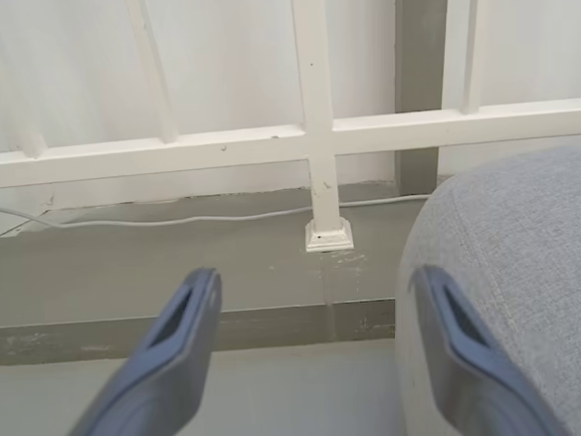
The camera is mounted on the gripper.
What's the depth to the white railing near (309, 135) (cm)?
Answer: 65.6cm
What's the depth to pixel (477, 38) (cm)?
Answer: 59.2cm
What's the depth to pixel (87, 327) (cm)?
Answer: 66.5cm
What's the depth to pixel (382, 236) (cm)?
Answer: 75.0cm
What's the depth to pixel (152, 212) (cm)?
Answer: 91.4cm
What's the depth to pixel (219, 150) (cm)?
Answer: 66.7cm
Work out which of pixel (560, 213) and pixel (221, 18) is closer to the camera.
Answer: pixel (560, 213)
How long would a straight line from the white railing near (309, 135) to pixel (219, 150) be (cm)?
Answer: 12.5cm
